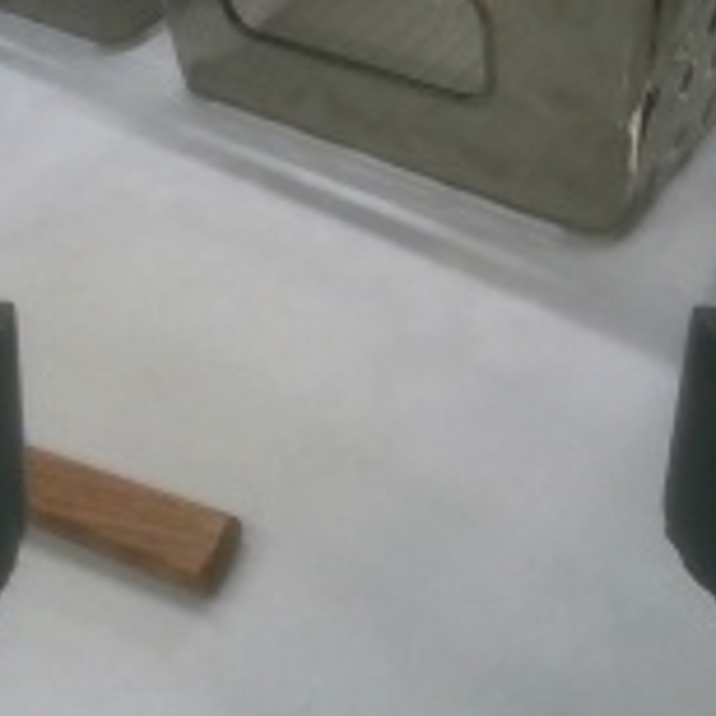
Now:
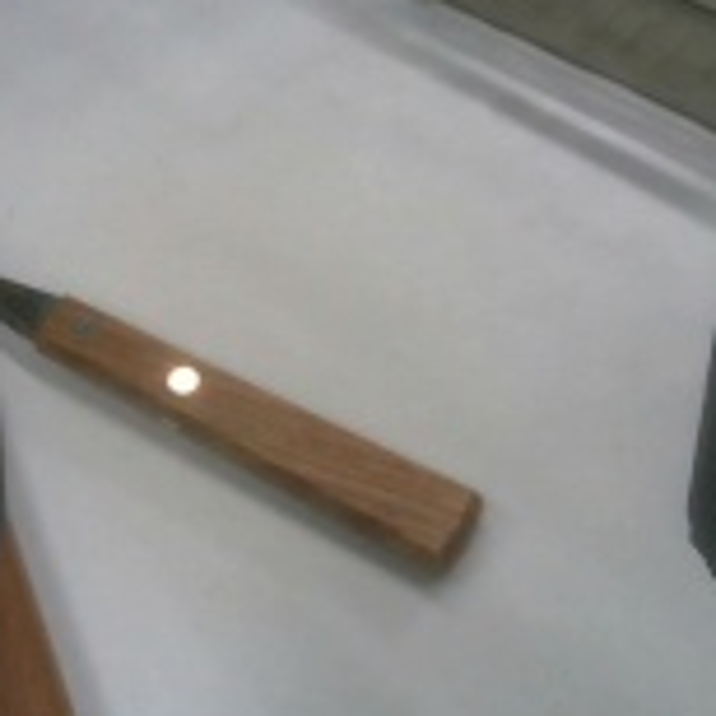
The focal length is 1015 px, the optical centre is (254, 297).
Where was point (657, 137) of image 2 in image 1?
[403, 195]
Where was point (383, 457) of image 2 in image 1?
[151, 496]
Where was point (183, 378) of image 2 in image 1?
out of view
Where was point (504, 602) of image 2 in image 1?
[266, 612]
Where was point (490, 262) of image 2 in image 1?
[258, 319]
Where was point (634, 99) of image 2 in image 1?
[383, 166]
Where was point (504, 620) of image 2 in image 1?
[266, 628]
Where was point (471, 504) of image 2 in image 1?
[229, 527]
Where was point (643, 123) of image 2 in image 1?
[391, 185]
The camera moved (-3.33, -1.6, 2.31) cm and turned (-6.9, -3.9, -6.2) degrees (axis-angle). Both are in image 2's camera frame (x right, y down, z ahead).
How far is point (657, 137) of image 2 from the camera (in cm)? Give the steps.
Same point in image 1: (403, 195)
Lens distortion: small
Corrected for the turn = (403, 195) rotated by (6.9, 3.9, 6.2) degrees = (495, 89)
Parallax in x = 495 - 657 = -162 px
Pixels from centre = 495 - 254 = 241 px
Depth = (focal length * move right - pixels from centre * move ahead) / parallax = (1015 * (-3.33) - 241 * 2.31) / (-162) = (-3379.95 - 556.71) / (-162) = -3936.66 / (-162) = 24.3 cm
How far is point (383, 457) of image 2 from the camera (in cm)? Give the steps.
Same point in image 1: (151, 496)
Lens distortion: small
Corrected for the turn = (151, 496) rotated by (6.9, 3.9, 6.2) degrees = (208, 363)
Parallax in x = 208 - 383 = -175 px
Pixels from centre = 208 - 254 = -46 px
Depth = (focal length * move right - pixels from centre * move ahead) / parallax = (1015 * (-3.33) - (-46) * 2.31) / (-175) = (-3379.95 - (-106.26)) / (-175) = -3273.69 / (-175) = 18.7 cm
